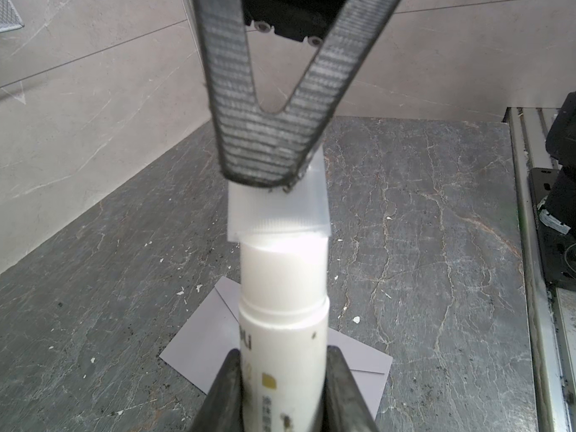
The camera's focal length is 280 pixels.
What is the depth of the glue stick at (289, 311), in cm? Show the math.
True span: about 2.4 cm
Opposite edges: (239, 315), (329, 309)
Span in the image = sqrt((329 - 239)^2 + (315 - 309)^2) = 90 px
Distance from the camera = focal length * true span / span in the image = 280 * 2.4 / 90 = 7.5 cm
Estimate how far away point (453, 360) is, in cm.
25.7
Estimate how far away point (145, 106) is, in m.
0.674
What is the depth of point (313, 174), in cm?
6.7
